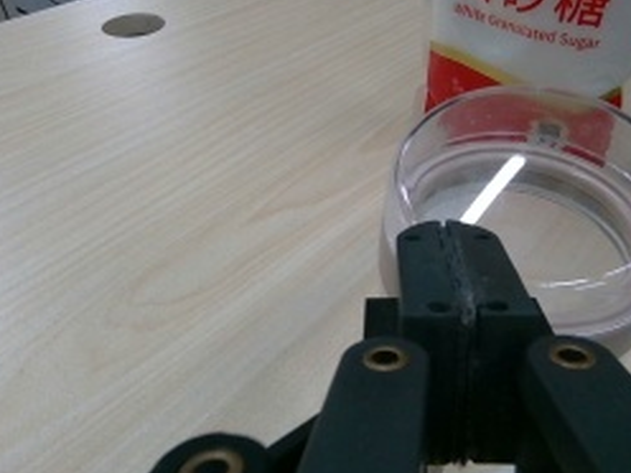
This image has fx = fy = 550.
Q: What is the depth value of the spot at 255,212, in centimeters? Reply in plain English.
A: 29.8 cm.
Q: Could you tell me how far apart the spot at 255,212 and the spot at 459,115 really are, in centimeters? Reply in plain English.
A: 15.1 cm
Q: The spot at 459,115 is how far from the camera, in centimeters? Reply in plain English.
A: The spot at 459,115 sits about 17.0 cm away.
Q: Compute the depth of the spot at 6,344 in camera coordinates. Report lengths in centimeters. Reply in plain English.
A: The depth is 24.5 cm.
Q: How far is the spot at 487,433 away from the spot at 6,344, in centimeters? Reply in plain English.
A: It comes to 22.2 cm.
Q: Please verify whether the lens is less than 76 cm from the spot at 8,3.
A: no
